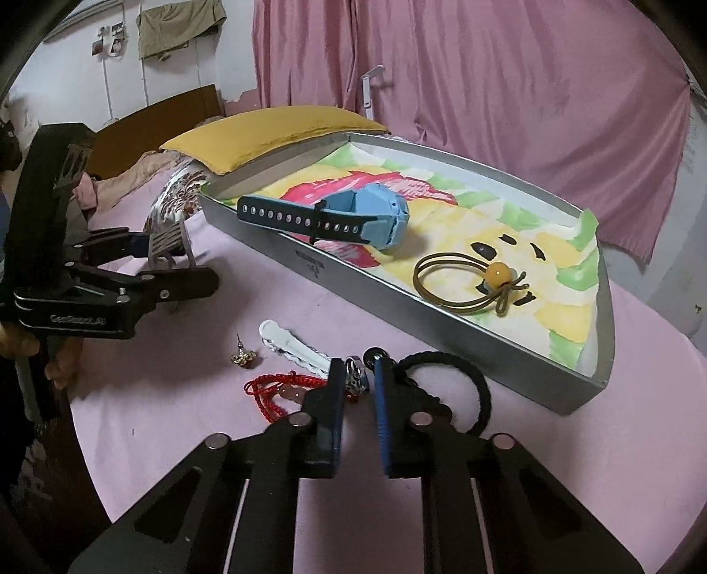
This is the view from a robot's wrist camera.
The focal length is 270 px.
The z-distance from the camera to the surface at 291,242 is 15.4cm.
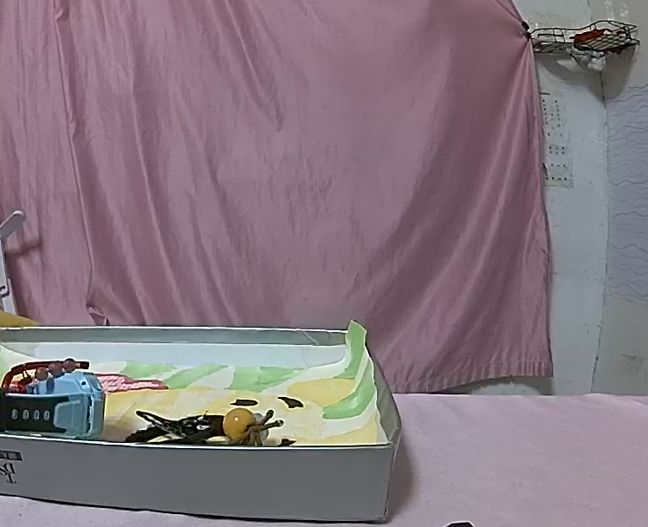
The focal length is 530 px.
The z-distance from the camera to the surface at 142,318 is 143.4cm.
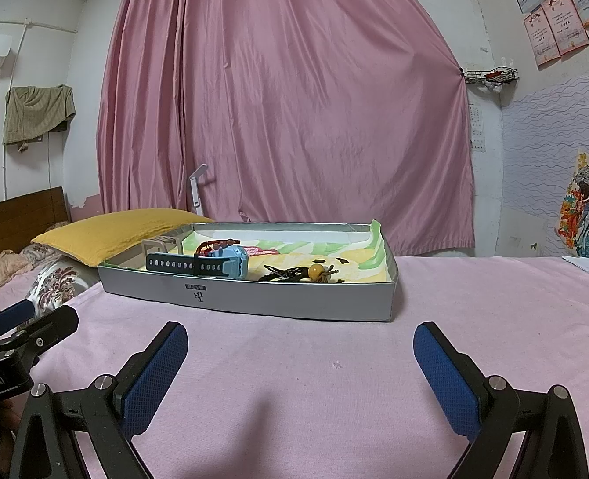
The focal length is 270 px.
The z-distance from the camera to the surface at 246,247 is 43.7cm.
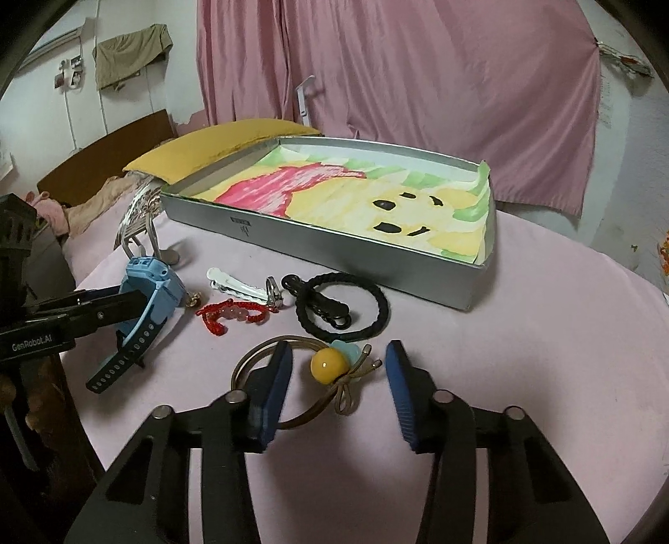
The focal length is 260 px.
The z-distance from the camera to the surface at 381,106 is 107.8cm.
